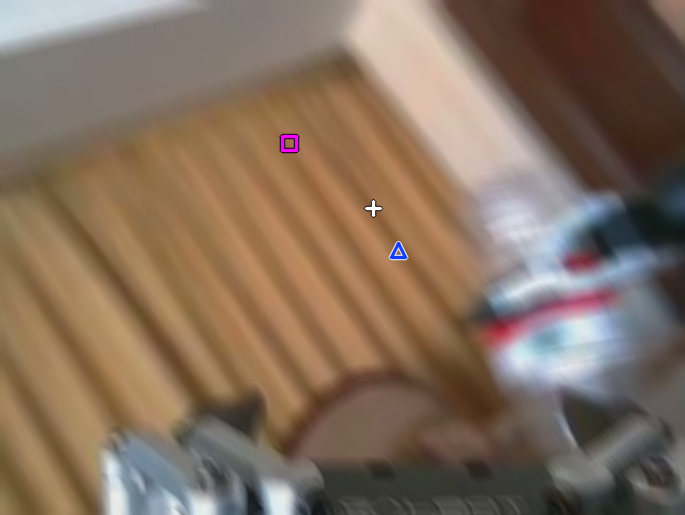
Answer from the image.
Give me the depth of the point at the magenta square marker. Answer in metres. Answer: about 2.05 m
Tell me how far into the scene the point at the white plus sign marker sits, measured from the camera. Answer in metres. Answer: about 2.06 m
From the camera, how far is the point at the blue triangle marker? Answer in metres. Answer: about 2.02 m
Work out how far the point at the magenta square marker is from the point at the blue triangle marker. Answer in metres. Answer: about 0.47 m
